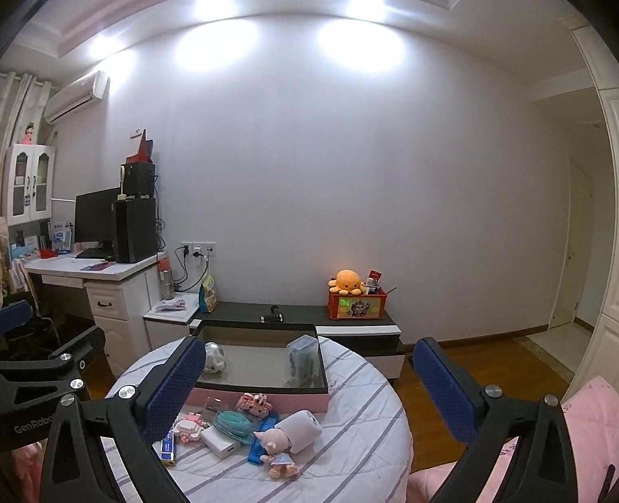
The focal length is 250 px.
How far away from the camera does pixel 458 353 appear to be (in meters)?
1.624

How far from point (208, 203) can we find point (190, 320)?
709 mm

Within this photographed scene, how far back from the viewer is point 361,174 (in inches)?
57.38

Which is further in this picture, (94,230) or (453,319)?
(453,319)

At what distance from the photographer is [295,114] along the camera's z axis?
1368 mm

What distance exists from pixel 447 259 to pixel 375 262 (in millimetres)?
562

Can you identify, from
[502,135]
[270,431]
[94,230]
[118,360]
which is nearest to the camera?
[270,431]

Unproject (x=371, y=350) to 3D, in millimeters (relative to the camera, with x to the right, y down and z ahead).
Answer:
(344, 538, 1269)

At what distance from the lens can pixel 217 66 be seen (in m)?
1.265

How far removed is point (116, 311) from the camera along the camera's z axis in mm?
983

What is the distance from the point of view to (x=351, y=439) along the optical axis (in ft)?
0.962

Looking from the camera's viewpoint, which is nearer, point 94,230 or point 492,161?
point 94,230

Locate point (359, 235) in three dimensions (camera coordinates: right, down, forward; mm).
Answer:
(308, -99, 1526)

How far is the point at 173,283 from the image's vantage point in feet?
4.752

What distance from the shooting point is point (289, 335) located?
0.568 m

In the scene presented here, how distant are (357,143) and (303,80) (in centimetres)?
54.8

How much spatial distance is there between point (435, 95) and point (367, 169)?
2.779 ft

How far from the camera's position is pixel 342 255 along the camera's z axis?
154.1 cm

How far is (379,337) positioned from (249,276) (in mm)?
862

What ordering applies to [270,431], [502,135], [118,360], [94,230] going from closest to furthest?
[270,431]
[118,360]
[94,230]
[502,135]

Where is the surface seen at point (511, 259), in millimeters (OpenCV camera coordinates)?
(1730, 32, 1617)

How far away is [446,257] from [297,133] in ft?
4.253

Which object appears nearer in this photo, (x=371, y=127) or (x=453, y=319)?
(x=371, y=127)
